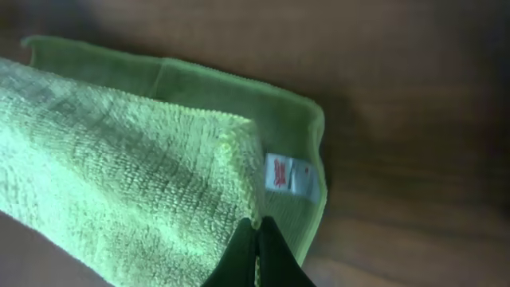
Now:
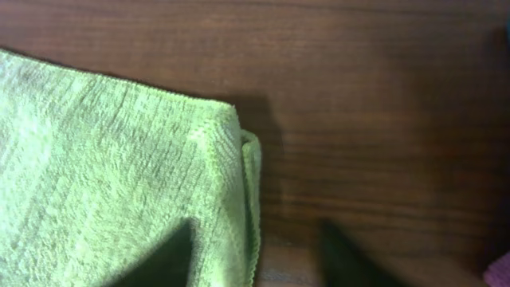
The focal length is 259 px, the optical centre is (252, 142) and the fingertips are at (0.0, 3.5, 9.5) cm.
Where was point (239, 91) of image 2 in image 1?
[319, 77]
